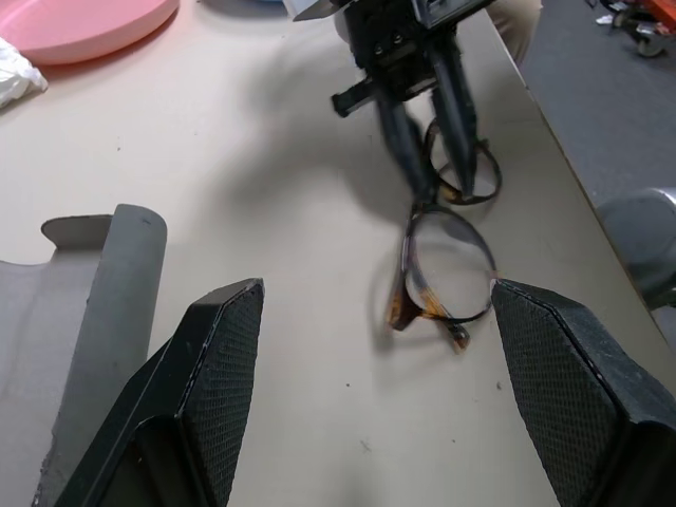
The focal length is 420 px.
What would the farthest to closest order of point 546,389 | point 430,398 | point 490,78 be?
1. point 490,78
2. point 430,398
3. point 546,389

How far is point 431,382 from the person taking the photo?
0.520 feet

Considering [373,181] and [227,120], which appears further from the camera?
[227,120]

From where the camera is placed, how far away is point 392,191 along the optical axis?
216 millimetres

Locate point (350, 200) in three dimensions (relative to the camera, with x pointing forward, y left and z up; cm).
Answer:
(21.7, -0.6, 3.1)

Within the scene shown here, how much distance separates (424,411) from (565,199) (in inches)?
4.93

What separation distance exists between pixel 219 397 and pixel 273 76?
0.275 m

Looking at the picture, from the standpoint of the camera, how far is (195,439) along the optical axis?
0.061 meters

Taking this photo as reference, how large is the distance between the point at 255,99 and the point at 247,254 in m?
0.132

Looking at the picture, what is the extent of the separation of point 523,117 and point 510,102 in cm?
1.6

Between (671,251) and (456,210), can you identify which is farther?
(671,251)

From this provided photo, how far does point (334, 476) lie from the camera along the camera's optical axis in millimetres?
143

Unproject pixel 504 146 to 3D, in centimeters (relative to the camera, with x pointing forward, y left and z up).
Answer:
(22.6, -9.1, 6.2)

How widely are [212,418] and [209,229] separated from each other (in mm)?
164

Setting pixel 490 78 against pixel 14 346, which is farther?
pixel 490 78

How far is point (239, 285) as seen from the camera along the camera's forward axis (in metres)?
0.100

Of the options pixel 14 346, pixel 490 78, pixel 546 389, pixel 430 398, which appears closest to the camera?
pixel 546 389

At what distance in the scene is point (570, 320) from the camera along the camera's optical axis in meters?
0.074

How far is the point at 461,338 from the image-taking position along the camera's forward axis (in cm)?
16.7

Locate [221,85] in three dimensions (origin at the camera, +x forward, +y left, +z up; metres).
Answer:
(0.301, 0.085, 0.127)

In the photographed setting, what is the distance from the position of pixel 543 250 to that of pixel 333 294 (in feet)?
0.315

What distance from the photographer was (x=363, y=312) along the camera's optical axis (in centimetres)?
17.9

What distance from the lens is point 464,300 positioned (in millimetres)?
176
